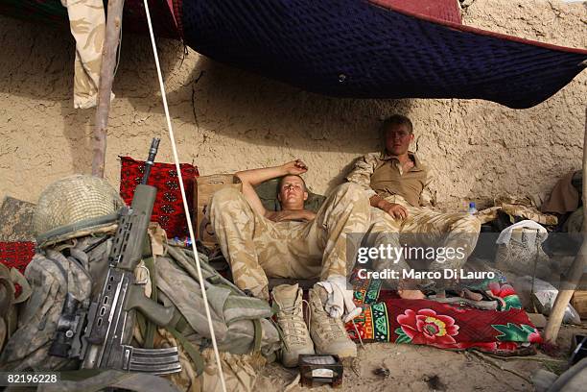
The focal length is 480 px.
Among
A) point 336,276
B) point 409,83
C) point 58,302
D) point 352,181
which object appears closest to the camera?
point 58,302

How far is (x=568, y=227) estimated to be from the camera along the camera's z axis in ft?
12.2

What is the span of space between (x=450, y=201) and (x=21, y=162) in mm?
3278

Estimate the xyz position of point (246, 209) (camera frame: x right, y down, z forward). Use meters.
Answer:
(-0.26, 0.08, 2.65)

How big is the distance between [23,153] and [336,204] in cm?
214

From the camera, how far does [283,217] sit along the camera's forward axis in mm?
3135

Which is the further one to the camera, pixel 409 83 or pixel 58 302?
pixel 409 83

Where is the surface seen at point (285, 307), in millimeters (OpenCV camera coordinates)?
(-39, 533, 2275)

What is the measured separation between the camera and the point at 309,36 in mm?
2570

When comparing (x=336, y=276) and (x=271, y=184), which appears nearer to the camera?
(x=336, y=276)

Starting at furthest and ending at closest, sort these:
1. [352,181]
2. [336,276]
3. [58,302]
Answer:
[352,181], [336,276], [58,302]

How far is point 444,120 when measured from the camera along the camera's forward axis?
4047 millimetres

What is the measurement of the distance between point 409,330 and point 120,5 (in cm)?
221

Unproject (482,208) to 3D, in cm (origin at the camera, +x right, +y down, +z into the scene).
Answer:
(161, 11, 407)

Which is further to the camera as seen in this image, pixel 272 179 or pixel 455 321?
pixel 272 179

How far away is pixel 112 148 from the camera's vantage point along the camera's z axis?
337 centimetres

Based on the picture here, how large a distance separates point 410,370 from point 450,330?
396 mm

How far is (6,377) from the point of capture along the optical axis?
50.7 inches

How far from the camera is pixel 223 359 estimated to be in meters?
1.81

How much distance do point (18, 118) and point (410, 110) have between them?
2.95 metres

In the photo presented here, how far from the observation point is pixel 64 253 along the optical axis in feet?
5.42

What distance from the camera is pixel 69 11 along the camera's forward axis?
233 centimetres

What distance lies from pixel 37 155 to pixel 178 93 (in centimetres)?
105
